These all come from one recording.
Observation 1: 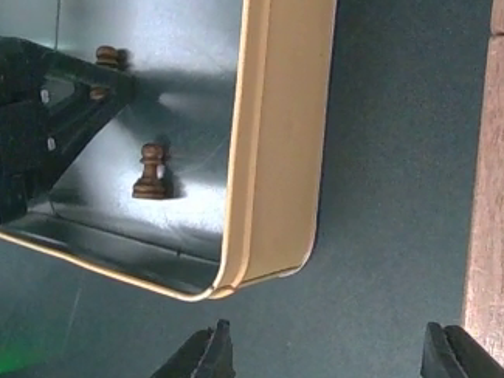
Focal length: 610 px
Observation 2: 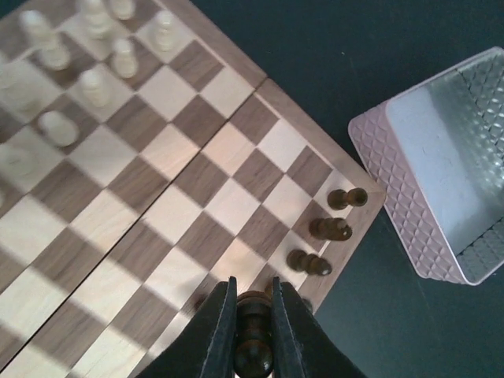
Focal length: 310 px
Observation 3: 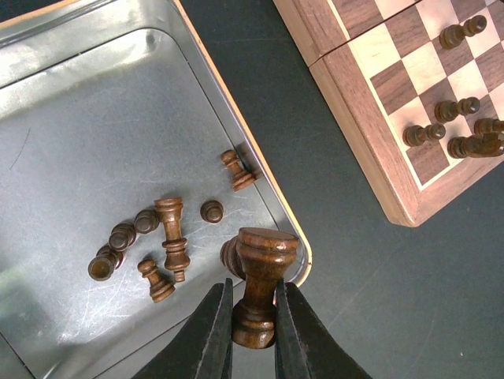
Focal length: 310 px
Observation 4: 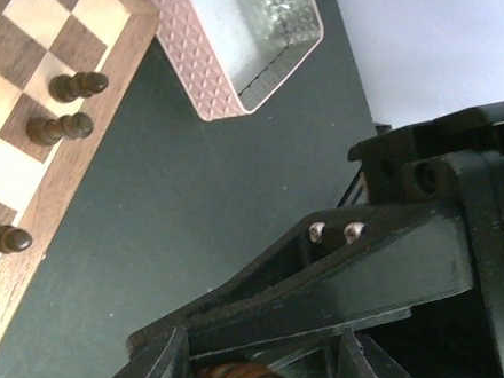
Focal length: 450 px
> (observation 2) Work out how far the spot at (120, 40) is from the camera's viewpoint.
Somewhere near 0.184 metres.
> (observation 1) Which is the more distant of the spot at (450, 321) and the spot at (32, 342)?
I'd go with the spot at (32, 342).
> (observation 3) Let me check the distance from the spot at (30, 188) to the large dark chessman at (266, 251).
Around 0.176 metres.
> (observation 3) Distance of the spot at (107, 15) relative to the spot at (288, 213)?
0.144 metres
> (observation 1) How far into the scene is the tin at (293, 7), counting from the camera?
The depth is 0.223 metres.
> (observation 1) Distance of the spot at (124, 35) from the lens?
Approximately 0.323 metres.
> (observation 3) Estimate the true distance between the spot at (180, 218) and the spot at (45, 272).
Best guess: 0.089 metres.
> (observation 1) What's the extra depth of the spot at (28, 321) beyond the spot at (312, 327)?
It's 0.130 metres deeper.
